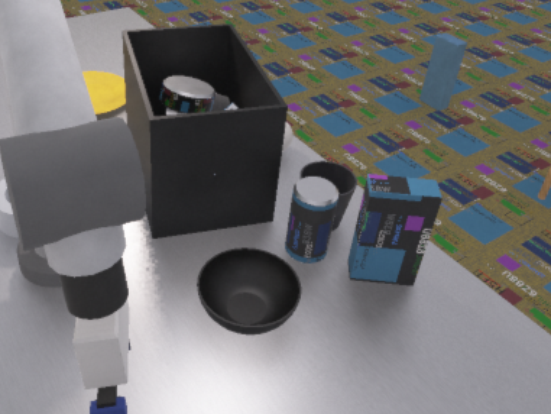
depth of the box located at column 392, row 229 Answer: 853 millimeters
closest to cam between the bowl located at column 249, row 290 and the spot at column 437, row 225? Answer: the bowl located at column 249, row 290
Of the spot at column 136, row 178 and the spot at column 408, row 235, which lies nearer to the camera? Answer: the spot at column 136, row 178
The bowl located at column 249, row 290 from the spot at column 304, row 184, distance? Answer: 171 millimeters
The spot at column 84, row 320 closer than the spot at column 210, row 227? Answer: yes
Report the depth value at the can located at column 187, row 94. Answer: 895 millimeters
Judging from the image, how far is the can located at column 187, row 94 from the spot at column 545, row 349? Answer: 610 millimeters
